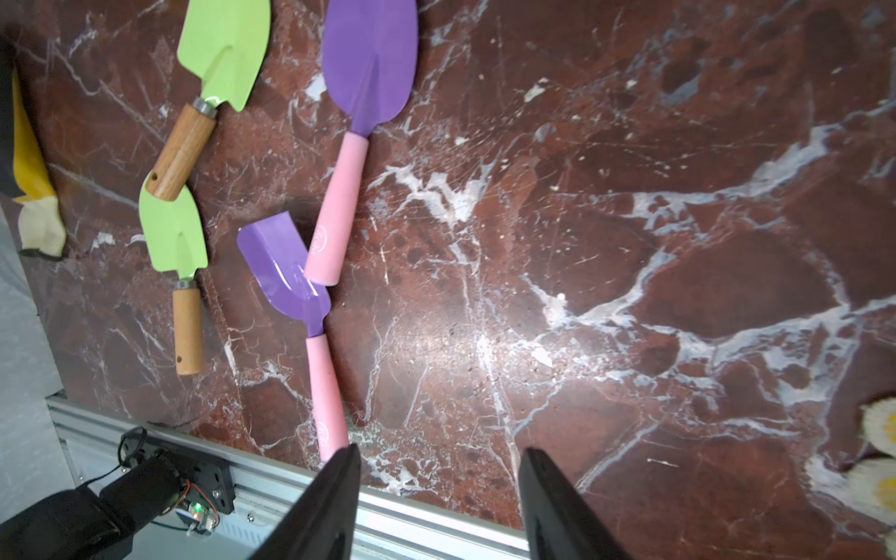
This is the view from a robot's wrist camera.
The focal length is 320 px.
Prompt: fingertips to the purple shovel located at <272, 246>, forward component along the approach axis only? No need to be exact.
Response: 0.18 metres forward.

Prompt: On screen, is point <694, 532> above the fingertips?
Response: No.

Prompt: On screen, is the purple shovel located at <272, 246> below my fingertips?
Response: No.

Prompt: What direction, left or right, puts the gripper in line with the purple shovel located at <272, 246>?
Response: Should be left.

